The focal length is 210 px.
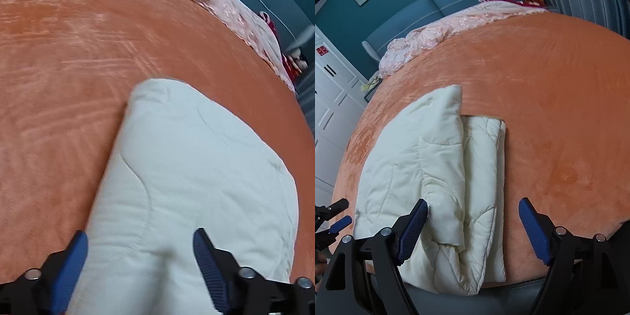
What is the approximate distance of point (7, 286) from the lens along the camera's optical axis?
0.182 ft

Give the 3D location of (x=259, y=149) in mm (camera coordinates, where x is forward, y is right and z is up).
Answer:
(242, 128, 12)

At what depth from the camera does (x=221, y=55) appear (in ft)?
2.168

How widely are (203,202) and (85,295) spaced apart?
4.48 inches

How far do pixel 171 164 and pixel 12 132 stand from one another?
171mm

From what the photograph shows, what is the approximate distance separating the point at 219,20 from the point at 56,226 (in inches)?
53.90

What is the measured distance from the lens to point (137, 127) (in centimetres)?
20.5

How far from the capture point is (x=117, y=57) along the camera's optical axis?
1.125 ft

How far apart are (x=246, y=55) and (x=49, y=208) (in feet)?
3.684

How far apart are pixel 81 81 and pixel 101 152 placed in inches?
4.56

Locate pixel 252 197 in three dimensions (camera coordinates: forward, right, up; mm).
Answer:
(191, 94, -38)

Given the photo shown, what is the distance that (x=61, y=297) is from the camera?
0.200 ft

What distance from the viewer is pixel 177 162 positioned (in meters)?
0.180

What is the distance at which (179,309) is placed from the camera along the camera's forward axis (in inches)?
4.40

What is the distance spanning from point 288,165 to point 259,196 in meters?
0.475

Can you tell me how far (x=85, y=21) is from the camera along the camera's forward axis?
13.82 inches

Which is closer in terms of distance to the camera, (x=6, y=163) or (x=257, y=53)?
(x=6, y=163)

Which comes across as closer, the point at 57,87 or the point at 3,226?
the point at 3,226

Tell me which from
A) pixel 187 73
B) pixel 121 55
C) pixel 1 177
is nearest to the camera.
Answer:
pixel 1 177

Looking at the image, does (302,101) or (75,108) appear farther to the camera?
(302,101)

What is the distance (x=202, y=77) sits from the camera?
473 mm

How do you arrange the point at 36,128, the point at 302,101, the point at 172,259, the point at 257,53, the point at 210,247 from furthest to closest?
1. the point at 302,101
2. the point at 257,53
3. the point at 36,128
4. the point at 172,259
5. the point at 210,247

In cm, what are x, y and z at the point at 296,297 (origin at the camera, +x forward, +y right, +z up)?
(5.3, 5.5, -5.0)
